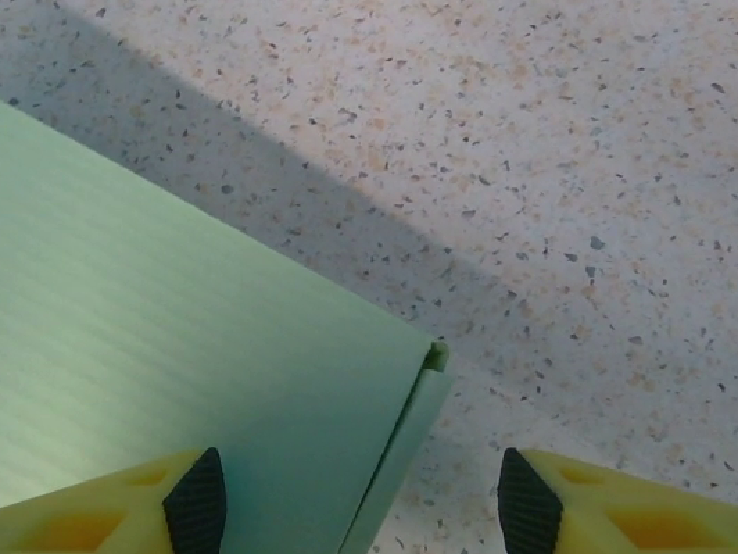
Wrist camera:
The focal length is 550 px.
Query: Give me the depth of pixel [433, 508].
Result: Roughly 0.141 m
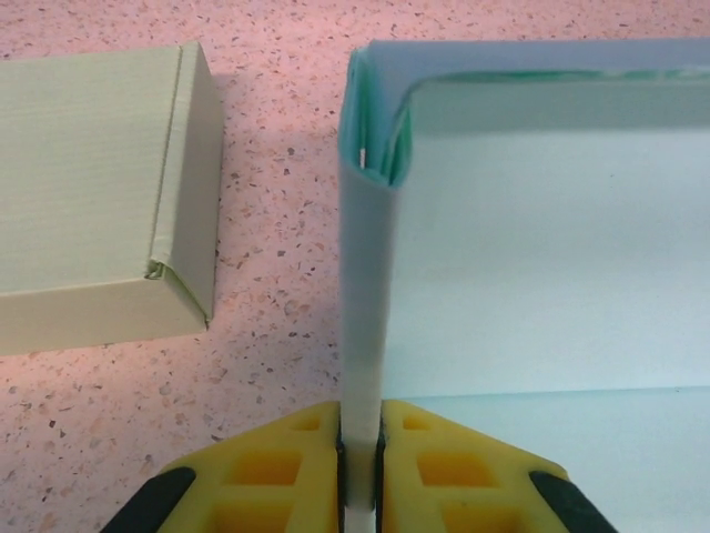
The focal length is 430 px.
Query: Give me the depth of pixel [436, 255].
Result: Roughly 0.095 m
